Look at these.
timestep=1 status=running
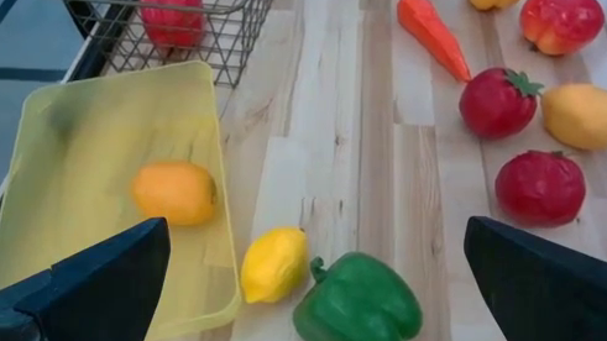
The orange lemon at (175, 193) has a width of 2.9 in.
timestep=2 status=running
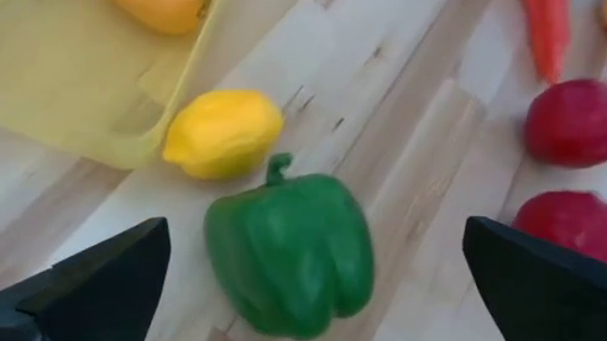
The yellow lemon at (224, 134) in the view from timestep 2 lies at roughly 8.3 in from the camera.
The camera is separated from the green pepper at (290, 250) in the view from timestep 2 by 6.8 in.
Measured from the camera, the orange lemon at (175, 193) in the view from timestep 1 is 13.5 in away.
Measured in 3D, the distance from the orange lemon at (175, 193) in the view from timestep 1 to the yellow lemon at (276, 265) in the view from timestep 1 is 4.2 in.
